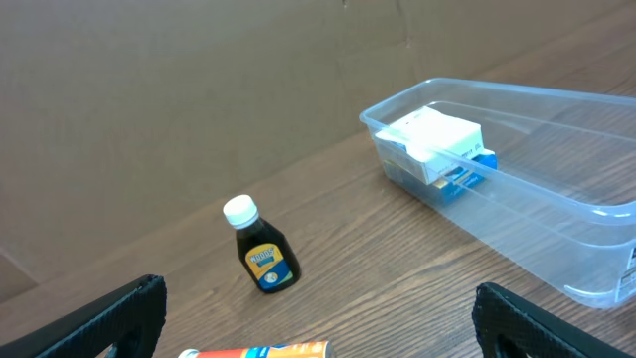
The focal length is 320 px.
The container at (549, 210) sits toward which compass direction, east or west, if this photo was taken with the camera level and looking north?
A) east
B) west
A
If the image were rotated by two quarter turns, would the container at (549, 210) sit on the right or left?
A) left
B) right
A
